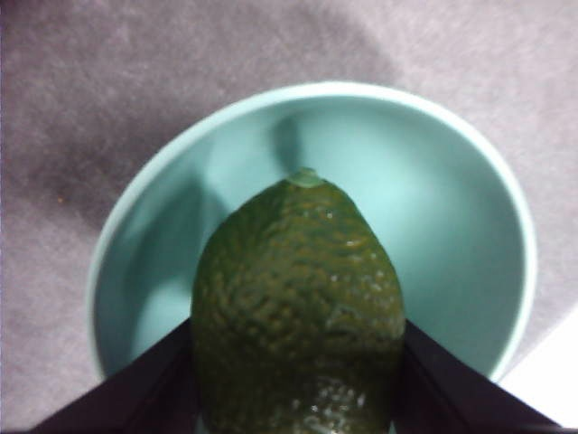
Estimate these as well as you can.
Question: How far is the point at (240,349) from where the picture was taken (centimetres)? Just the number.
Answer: 8

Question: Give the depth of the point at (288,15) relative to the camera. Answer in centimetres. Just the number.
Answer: 14

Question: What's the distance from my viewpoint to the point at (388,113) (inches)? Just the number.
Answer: 5

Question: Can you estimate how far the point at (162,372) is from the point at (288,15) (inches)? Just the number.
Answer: 5

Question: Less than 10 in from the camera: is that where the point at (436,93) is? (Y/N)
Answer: Y.

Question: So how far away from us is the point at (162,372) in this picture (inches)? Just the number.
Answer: 3

